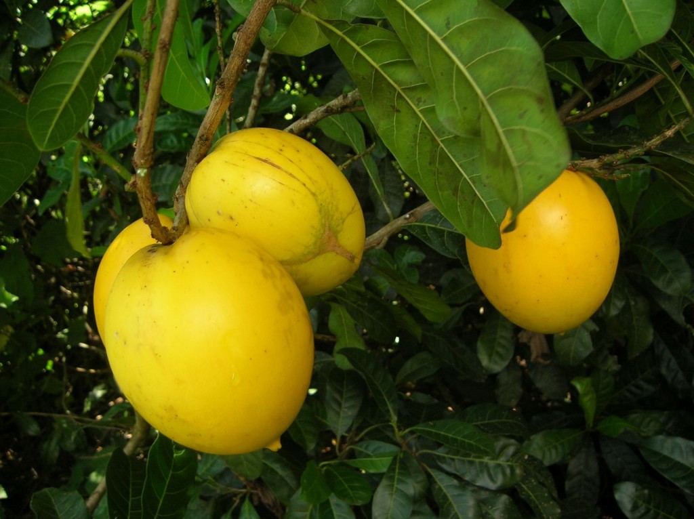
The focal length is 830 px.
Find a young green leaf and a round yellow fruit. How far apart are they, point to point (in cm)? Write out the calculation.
Young green leaf: pixel (417, 129), depth ≈ 37.6 cm
Round yellow fruit: pixel (209, 342), depth ≈ 34.0 cm
Offset across the image ≈ 12.8 cm
Depth offset = 37.6 - 34.0 = 3.6 cm
Total distance = sqrt(offset across the image^2 + depth offset^2) = sqrt(12.8^2 + 3.6^2) = 13.3 cm
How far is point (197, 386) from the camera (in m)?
0.342
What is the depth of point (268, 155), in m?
0.392
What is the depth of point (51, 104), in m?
0.340
